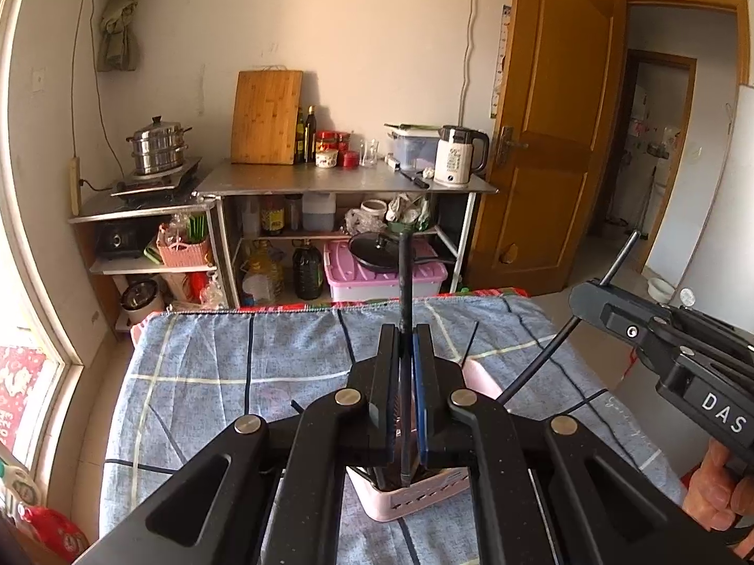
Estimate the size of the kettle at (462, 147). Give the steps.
Actual span ~ 23.6 cm
Opposite edges: (458, 186), (465, 127)
Apparent span = sqrt((465 - 458)**2 + (186 - 127)**2) = 59 px
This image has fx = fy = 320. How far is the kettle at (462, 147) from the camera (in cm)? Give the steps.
Depth = focal length * actual span / apparent span = 320 * 23.6 / 59 = 128.0 cm
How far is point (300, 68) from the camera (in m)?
1.256
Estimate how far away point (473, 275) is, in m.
1.665
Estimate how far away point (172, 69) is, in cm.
103.6
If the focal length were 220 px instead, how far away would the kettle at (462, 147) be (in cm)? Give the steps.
Depth = focal length * actual span / apparent span = 220 * 23.6 / 59 = 88.0 cm
